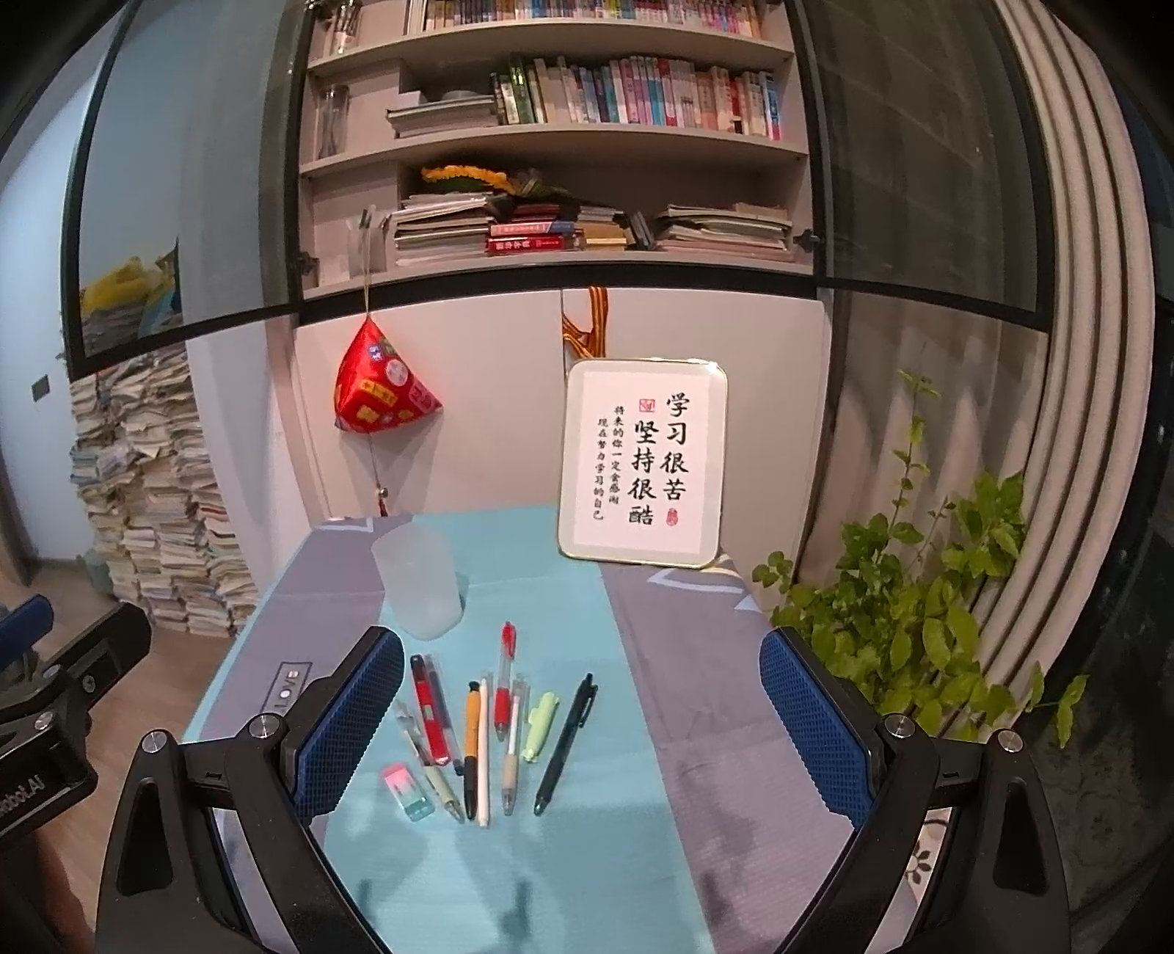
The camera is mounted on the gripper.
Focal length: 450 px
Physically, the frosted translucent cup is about 11.9 cm in length.
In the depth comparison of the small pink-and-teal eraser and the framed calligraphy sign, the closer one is the small pink-and-teal eraser.
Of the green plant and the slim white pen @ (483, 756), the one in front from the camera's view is the slim white pen.
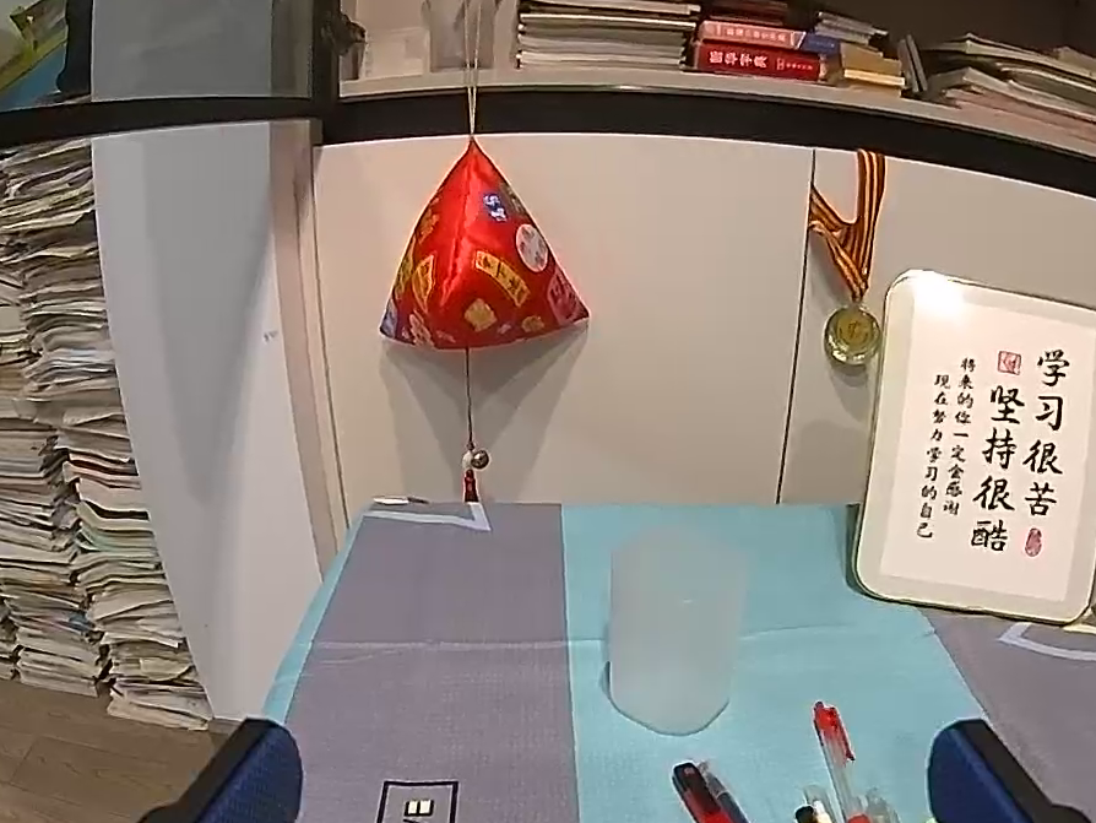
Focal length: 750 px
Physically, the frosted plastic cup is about 11.9 cm in length.
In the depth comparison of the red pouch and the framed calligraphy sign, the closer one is the framed calligraphy sign.
